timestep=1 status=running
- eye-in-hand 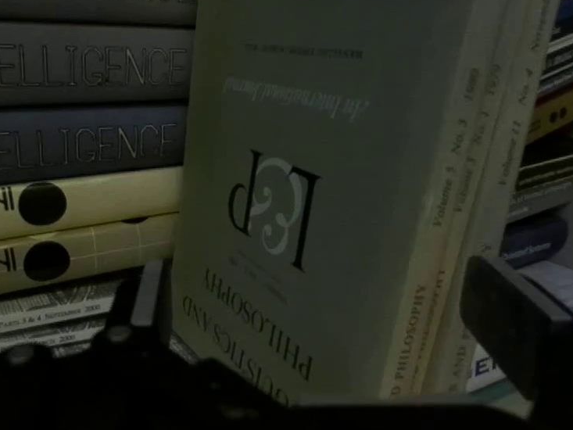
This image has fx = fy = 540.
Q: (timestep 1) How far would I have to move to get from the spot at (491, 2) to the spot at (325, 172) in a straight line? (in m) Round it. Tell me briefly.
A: About 0.07 metres apart.
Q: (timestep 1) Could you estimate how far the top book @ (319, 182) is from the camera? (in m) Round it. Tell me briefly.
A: 0.20 metres from the camera.
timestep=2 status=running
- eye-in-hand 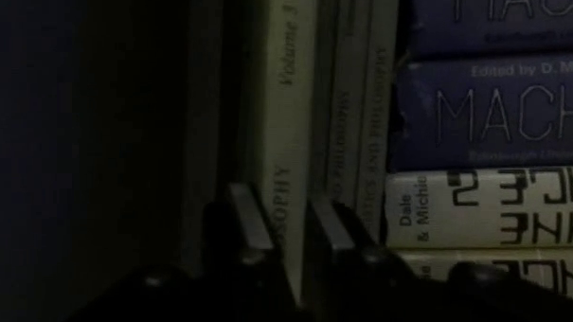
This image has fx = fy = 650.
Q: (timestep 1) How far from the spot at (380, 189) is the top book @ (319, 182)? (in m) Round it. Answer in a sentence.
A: I get 0.03 metres.
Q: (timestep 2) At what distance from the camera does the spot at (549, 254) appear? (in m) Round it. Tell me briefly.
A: Estimated at 0.24 metres.
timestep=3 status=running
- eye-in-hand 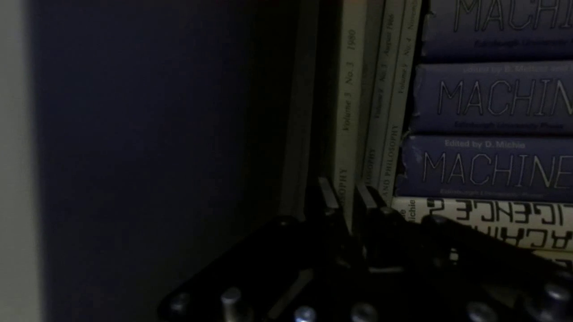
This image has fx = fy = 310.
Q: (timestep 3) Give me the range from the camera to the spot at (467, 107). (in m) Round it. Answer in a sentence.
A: That's 0.17 metres.
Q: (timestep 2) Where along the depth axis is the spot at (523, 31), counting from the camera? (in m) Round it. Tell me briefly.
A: About 0.23 metres from the camera.
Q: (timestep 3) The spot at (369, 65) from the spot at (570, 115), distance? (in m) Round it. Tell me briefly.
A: Close to 0.11 metres.
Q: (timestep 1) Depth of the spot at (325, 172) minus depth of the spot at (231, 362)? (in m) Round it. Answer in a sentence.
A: Depth difference is -0.06 metres.
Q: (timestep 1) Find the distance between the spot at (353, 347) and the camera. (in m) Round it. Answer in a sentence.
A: It's 0.19 metres away.
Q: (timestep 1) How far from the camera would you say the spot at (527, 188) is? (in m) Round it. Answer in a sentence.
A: The spot at (527, 188) sits about 0.49 metres away.
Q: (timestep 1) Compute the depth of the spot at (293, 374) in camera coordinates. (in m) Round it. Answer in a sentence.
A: That's 0.22 metres.
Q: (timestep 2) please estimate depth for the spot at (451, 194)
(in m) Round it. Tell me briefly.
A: About 0.24 metres.
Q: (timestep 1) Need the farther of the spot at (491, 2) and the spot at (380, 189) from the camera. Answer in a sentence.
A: The spot at (380, 189), it's more distant.
